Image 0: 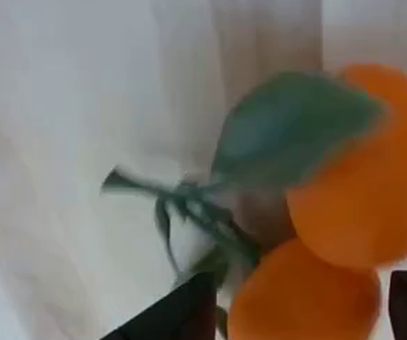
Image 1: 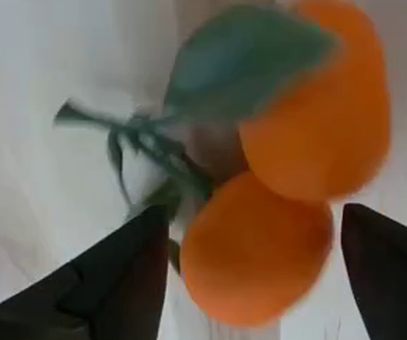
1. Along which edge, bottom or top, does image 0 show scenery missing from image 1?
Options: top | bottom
top
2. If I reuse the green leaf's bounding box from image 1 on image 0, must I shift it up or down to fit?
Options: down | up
down
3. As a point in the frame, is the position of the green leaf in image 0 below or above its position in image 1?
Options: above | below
below
